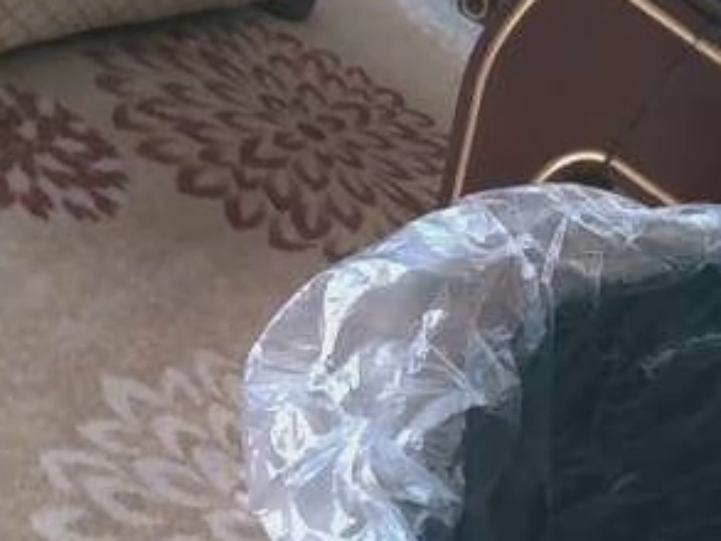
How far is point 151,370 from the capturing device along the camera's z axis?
2.500 feet

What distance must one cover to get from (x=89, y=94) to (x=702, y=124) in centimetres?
66.1

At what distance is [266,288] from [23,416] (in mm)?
313

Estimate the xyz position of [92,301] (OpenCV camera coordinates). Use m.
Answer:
(-0.220, 0.026, 0.792)

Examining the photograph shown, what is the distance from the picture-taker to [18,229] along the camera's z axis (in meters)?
0.817

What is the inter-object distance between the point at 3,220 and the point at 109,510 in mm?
305

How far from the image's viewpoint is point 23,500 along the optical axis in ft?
1.987

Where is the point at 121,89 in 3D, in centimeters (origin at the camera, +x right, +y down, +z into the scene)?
(-26.6, -19.9, 109.3)

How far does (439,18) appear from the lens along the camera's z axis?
6.212ft

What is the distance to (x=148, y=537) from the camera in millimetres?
631

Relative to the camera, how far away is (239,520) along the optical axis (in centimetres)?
67.9

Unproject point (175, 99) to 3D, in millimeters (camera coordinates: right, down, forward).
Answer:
(-213, -195, 1134)

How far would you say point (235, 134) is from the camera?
114.1 centimetres

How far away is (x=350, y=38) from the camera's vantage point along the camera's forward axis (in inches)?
61.82

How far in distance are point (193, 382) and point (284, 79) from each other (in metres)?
0.650

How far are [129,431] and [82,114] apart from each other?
435mm

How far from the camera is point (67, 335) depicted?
29.36 inches

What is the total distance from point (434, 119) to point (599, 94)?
0.828 metres
